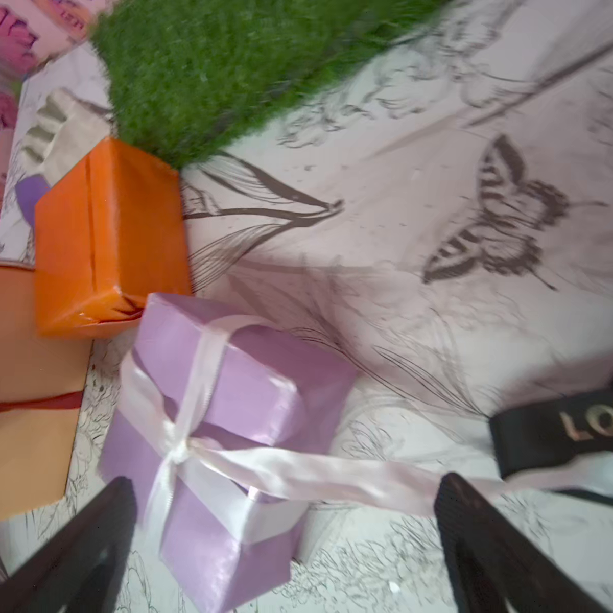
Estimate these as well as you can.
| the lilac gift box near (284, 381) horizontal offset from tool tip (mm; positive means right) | -1 |
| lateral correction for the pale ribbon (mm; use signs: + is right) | +6 |
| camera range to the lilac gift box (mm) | 172 |
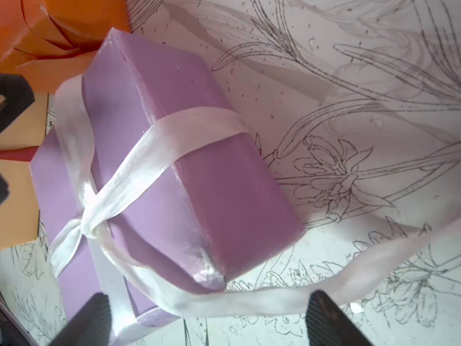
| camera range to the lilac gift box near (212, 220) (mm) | 121 |
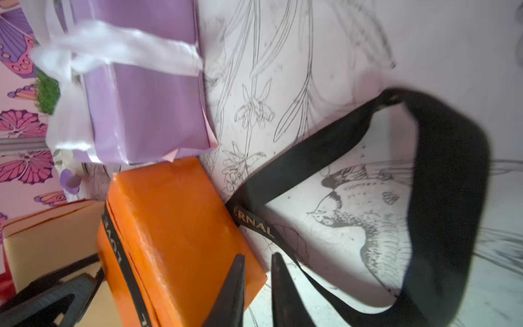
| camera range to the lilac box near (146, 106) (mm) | 136 |
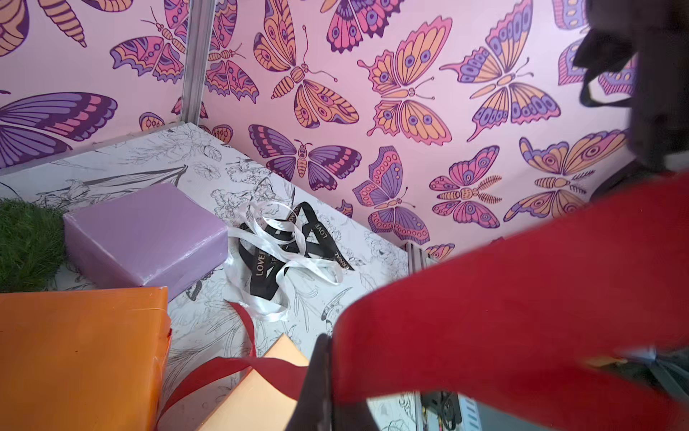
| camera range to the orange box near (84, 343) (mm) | 208 |
